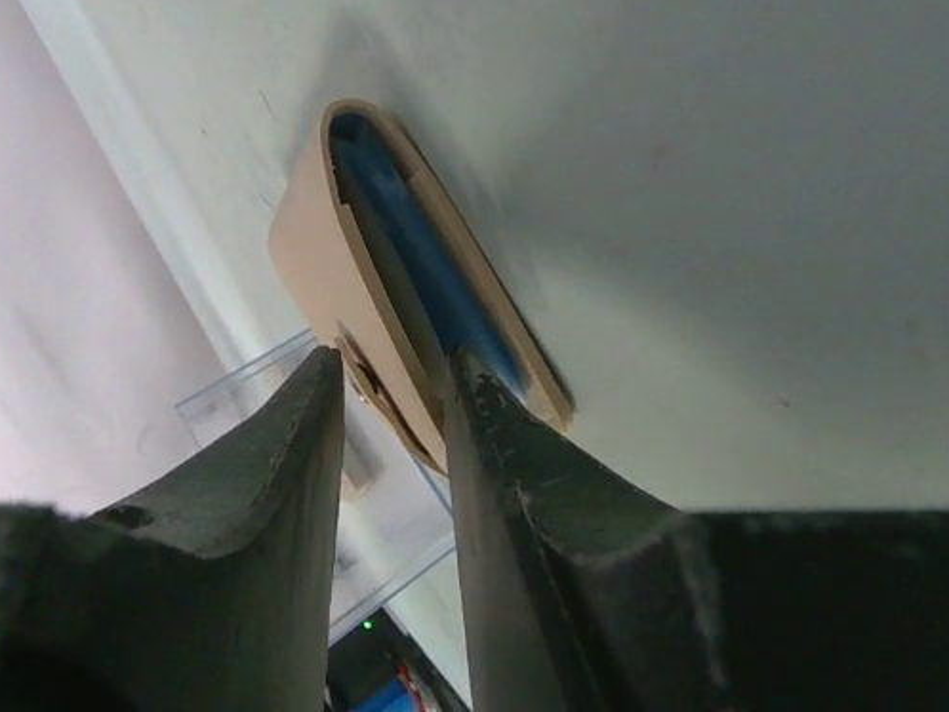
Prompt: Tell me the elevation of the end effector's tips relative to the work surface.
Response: ~2.4 cm

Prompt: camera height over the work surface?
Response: ~6.1 cm

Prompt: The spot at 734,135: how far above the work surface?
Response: ~0.0 cm

